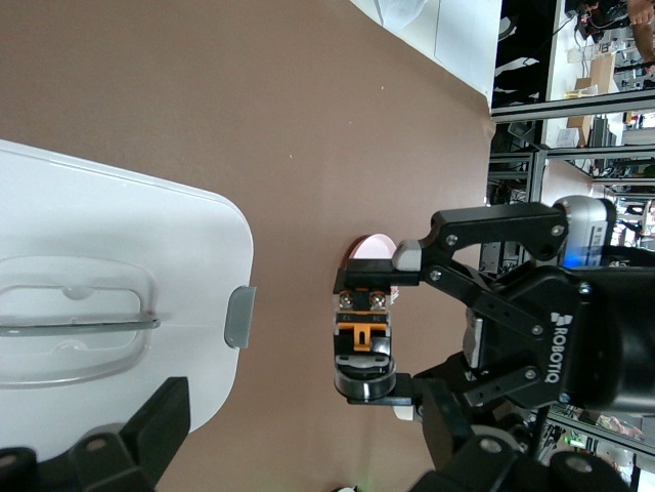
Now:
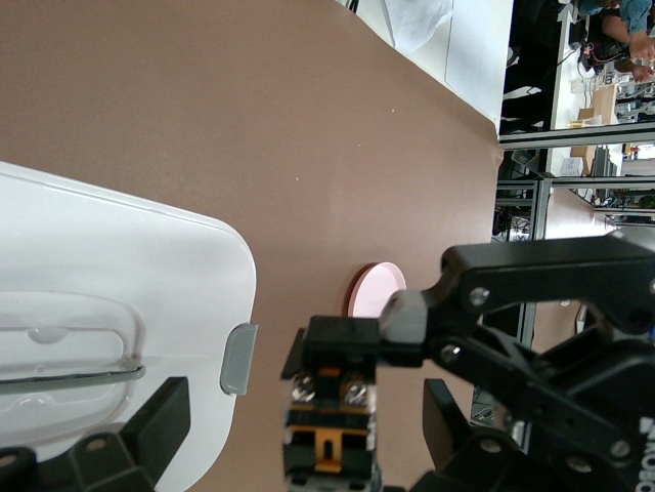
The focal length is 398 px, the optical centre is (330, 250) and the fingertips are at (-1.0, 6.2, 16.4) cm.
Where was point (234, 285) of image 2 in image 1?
[234, 252]
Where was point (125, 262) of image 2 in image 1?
[138, 232]
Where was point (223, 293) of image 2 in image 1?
[224, 259]
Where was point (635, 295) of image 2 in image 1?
[543, 237]
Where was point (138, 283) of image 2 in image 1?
[150, 250]
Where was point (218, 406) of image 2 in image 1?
[224, 357]
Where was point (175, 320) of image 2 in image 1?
[183, 282]
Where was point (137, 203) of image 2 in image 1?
[145, 180]
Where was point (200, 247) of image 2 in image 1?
[202, 218]
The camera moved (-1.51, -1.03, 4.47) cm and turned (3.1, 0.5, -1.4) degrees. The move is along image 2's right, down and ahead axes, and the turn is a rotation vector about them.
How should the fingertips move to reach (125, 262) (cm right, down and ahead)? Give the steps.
In image 1: (138, 232)
Lens distortion: small, but there's too little parallax to triangulate reliably
Depth by eye: about 28.0 cm
Right of the camera: about -14.6 cm
Down from the camera: about 0.9 cm
Offset = (right, down, depth) - fingertips = (-14.6, 0.9, 28.0) - (-1.0, 6.2, 16.4) = (-13.6, -5.3, 11.6) cm
Between the fingers? no
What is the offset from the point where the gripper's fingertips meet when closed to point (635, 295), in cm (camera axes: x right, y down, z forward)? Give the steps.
In image 1: (543, 237)
Lens distortion: small
Without the rotation = (543, 237) rotated by (-3.1, -0.5, 1.4) degrees = (539, 264)
Parallax in x = 539 - 635 = -96 px
Pixels from centre = 539 - 330 = 209 px
Depth = (focal length * move right - pixels from centre * move ahead) / parallax = (398 * (-1.51) - 209 * 4.47) / (-96) = (-600.98 - 934.23) / (-96) = -1535.21 / (-96) = 16.0 cm
Right of the camera = (x - centre x) * depth / focal length = (635 - 330) * 16.0 / 398 = 12.3 cm
Down from the camera = (y - centre y) * depth / focal length = (295 - 250) * 16.0 / 398 = 1.8 cm
Offset = (right, down, depth) - fingertips = (12.3, 1.8, 16.0) - (-1.0, 6.2, 16.4) = (13.3, -4.4, -0.4) cm
Between the fingers? no
